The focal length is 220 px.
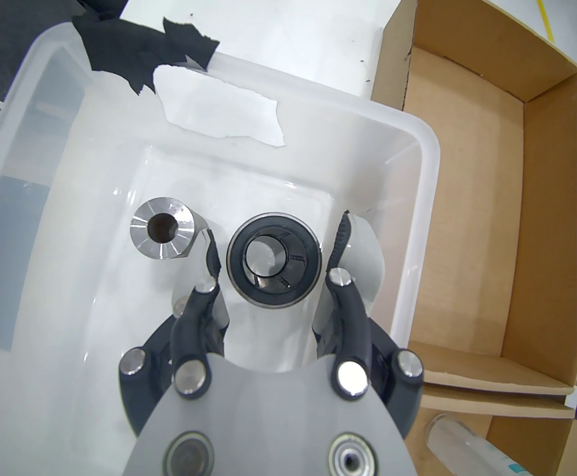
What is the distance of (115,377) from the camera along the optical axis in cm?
16.2

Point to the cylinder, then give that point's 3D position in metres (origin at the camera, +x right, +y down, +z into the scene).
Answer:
(180,239), at (-0.061, 0.006, 0.129)

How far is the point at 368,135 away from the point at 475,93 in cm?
23.4

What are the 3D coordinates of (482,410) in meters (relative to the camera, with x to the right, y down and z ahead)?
(0.133, 0.119, 0.125)

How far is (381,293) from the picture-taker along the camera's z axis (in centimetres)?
10.6

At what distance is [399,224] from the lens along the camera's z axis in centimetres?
10.8

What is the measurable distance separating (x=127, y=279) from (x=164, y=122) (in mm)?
125

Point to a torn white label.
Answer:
[215, 108]

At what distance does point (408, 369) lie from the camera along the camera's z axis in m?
0.067

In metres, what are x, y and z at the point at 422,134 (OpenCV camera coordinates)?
(0.068, -0.046, 0.101)

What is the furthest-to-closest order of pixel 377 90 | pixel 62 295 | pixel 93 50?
1. pixel 377 90
2. pixel 62 295
3. pixel 93 50

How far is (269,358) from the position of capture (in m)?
0.179

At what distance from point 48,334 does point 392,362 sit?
230 millimetres

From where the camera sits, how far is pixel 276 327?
18.2 cm

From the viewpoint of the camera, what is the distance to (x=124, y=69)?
0.103m

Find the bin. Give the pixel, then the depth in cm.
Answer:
(420, 148), 10.2 cm

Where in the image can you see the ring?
(306, 253)

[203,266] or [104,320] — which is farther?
[104,320]

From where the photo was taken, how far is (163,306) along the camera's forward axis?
0.172 metres

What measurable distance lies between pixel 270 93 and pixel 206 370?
0.373 feet
